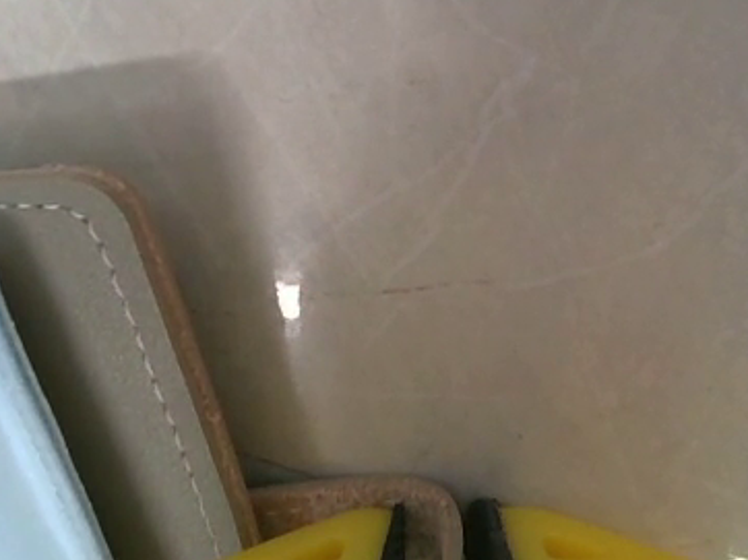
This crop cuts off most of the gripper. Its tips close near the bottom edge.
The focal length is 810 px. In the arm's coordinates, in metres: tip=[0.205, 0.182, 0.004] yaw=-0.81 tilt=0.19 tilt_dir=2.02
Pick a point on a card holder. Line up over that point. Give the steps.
Card holder: at (91, 341)
Going straight down, the gripper lands at: (443, 546)
Gap right in the picture ≈ -0.032 m
Gap up in the picture ≈ 0.030 m
Picture right, in the arm's axes = (cos(yaw), sin(yaw)) = (cos(-0.81), sin(-0.81)) = (0.689, -0.724)
Picture up, in the arm's axes = (-sin(yaw), cos(yaw)) = (0.724, 0.689)
Move = gap right × picture right + gap up × picture up = -0.032 × (0.689, -0.724) + 0.030 × (0.724, 0.689) = (0.000, 0.044) m
New position = tip + move = (0.205, 0.182) + (0.000, 0.044) = (0.205, 0.226) m
Distance to move = √(0.000² + 0.044²) = 0.044 m
Lined up before moving (within 0.02 m)? 0.044 ≥ 0.02, so no
